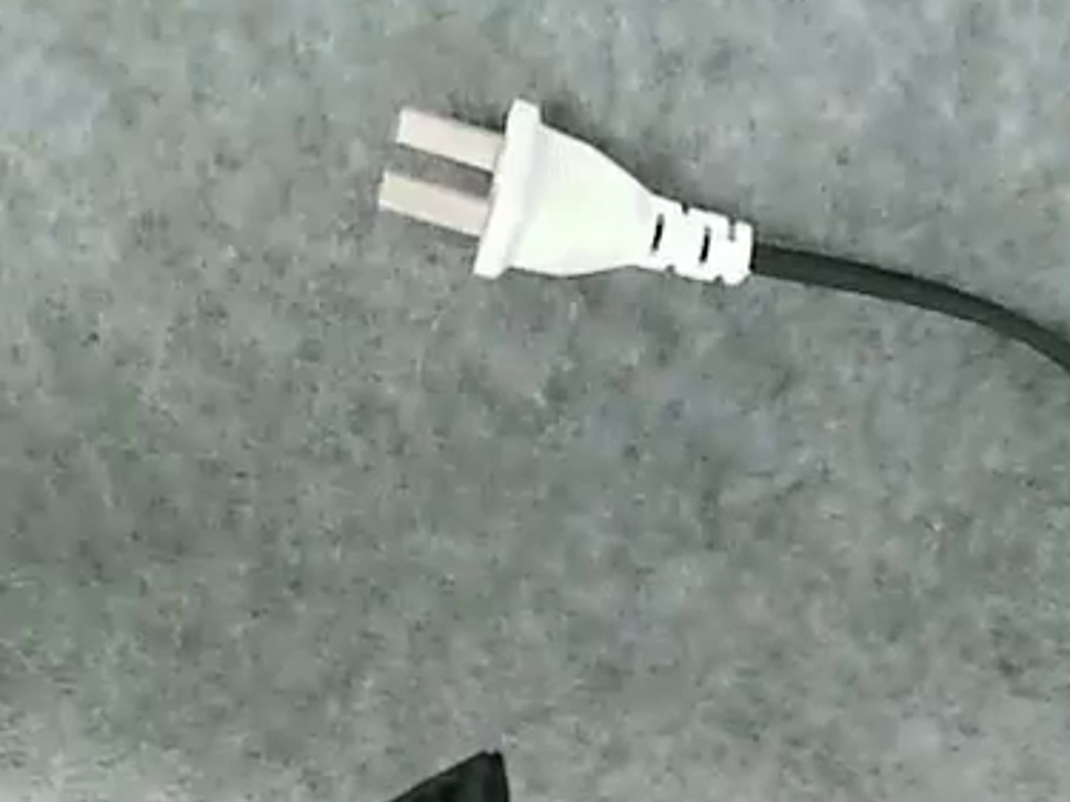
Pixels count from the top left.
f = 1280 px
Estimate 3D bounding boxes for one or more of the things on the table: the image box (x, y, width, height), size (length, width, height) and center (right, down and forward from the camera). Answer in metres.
1. white power plug: [377, 100, 376, 185], [0.054, 0.022, 0.017], [0.006, -0.027, 0.191] m

